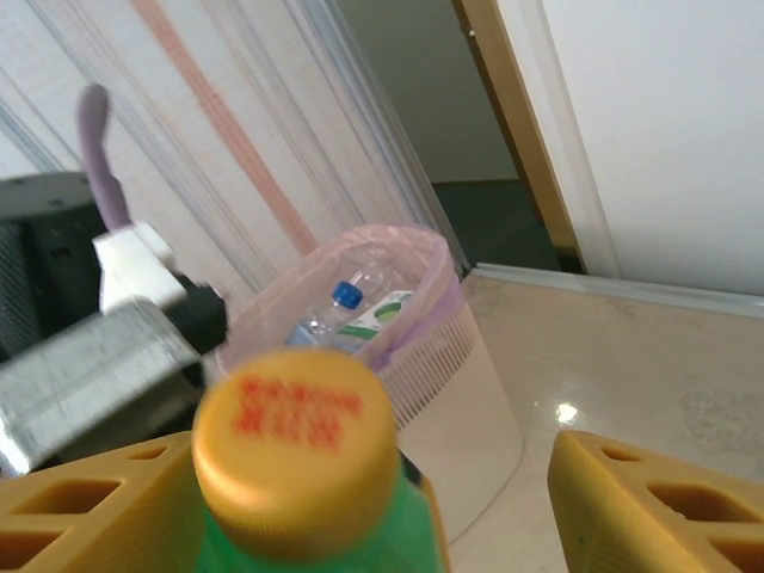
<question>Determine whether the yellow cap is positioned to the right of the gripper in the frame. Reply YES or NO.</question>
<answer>NO.</answer>
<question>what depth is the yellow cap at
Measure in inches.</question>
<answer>2.5</answer>
